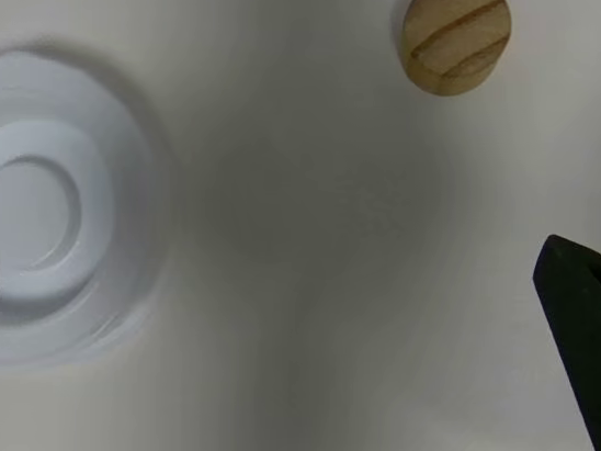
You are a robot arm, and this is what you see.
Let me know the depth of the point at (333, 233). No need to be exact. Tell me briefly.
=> The camera is separated from the point at (333, 233) by 25 cm.
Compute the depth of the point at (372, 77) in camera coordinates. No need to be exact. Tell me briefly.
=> The point at (372, 77) has a depth from the camera of 26 cm.
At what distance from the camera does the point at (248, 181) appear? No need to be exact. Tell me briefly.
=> The depth of the point at (248, 181) is 25 cm.
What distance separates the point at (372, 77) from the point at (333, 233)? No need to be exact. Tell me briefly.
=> distance from the point at (372, 77) to the point at (333, 233) is roughly 6 cm
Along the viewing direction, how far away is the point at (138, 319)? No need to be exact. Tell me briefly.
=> The z-distance from the camera to the point at (138, 319) is 25 cm.
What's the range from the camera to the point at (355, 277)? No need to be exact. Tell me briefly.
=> The point at (355, 277) is at a depth of 25 cm.
